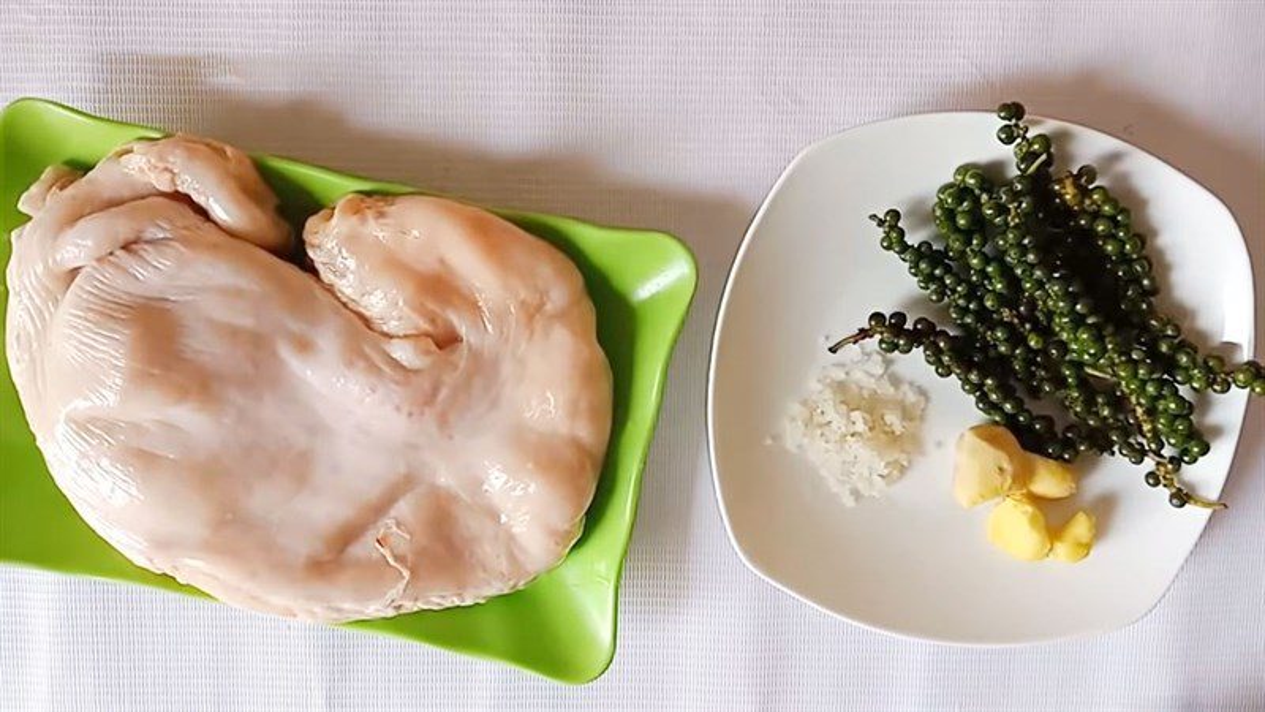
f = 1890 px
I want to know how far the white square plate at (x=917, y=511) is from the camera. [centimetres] 70.3 cm
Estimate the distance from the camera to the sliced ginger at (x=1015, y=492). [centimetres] 68.1 cm
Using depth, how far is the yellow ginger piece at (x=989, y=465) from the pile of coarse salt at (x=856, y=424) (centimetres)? 5.0 cm
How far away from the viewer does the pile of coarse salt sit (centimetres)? 68.6 cm
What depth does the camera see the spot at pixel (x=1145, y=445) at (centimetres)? 68.1 cm
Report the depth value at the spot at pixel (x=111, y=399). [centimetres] 62.9 cm
